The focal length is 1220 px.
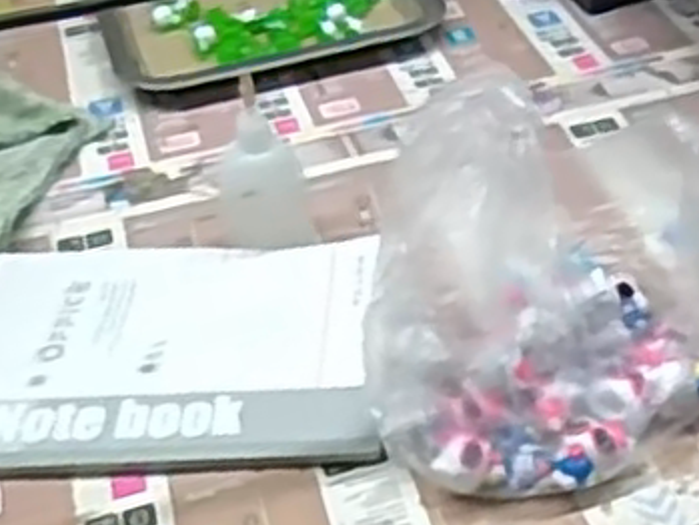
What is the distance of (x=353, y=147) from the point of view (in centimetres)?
68.8

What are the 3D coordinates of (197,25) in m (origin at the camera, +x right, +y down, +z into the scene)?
(-0.097, -0.153, 0.789)

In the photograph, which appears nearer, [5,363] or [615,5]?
[5,363]

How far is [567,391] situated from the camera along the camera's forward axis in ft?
1.647

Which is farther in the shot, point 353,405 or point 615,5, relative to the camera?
point 615,5

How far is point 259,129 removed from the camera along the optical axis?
587 millimetres

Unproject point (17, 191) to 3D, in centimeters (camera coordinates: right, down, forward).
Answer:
(-17.3, -3.8, 66.4)

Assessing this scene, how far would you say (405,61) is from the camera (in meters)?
0.751

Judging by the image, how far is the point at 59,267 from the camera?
0.621m

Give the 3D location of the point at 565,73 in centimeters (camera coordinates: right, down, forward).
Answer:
(13.2, -11.6, 73.1)

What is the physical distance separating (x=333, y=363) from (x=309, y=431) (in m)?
0.037

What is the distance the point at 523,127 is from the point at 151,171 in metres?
0.250

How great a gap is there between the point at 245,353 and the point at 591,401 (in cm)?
15.7

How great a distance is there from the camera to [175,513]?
50.2 cm

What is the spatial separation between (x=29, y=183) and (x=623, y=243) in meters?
0.320

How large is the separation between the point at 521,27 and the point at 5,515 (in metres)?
0.437

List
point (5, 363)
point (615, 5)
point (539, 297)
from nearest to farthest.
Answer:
point (539, 297), point (5, 363), point (615, 5)

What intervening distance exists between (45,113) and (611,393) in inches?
14.72

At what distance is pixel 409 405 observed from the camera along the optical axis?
0.499 m

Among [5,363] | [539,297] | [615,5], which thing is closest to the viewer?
[539,297]

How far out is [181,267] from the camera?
616 mm

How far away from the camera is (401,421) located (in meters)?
0.498
